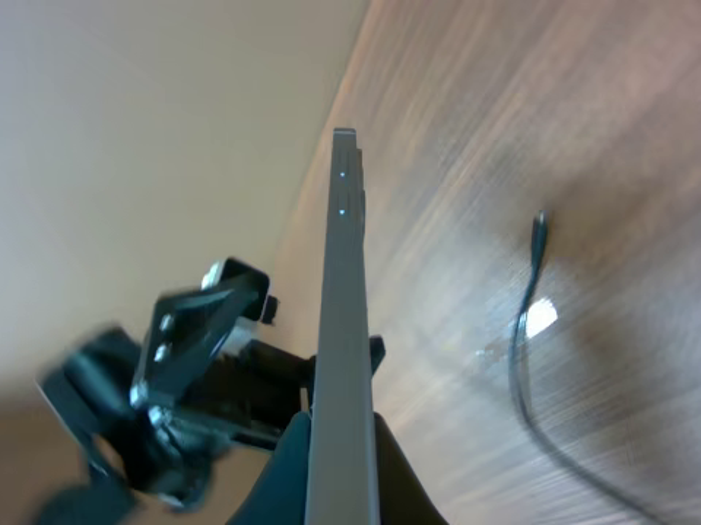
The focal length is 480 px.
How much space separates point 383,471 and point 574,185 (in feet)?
0.964

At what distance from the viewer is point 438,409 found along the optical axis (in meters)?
0.458

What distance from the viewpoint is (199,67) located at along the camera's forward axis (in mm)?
509

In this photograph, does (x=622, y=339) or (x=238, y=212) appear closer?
(x=622, y=339)

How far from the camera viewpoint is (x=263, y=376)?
1.058 ft

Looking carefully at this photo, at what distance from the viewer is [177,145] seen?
22.84 inches

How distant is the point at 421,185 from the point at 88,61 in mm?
353

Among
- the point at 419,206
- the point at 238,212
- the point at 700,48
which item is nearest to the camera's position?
the point at 700,48

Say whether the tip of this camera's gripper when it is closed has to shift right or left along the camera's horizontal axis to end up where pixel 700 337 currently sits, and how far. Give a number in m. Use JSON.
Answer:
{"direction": "right", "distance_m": 0.187}

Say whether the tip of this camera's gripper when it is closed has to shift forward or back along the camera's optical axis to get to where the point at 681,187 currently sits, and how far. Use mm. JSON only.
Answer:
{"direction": "forward", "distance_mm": 159}

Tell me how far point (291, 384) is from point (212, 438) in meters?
0.068

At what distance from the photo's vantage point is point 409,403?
19.78 inches

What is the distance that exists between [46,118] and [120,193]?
0.133 metres

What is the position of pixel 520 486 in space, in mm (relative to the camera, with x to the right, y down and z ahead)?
(133, 175, 371)

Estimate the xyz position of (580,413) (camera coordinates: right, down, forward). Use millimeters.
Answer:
(154, 101, 320)

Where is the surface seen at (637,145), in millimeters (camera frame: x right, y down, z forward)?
(165, -68, 274)

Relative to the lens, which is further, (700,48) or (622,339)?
(622,339)

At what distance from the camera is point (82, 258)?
2.215 feet

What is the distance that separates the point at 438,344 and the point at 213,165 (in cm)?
38.0

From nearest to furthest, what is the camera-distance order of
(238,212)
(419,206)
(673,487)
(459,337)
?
(673,487) → (459,337) → (419,206) → (238,212)

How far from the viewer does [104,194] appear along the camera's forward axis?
0.600 metres

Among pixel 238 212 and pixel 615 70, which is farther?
pixel 238 212

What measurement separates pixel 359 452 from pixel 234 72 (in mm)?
537

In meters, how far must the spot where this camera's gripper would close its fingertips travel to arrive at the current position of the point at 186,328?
0.199

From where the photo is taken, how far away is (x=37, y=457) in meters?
0.845

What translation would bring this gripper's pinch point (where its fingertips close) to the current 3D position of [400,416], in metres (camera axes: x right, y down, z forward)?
(0.057, 0.135, 0.427)

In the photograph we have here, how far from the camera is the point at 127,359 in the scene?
13.37 inches
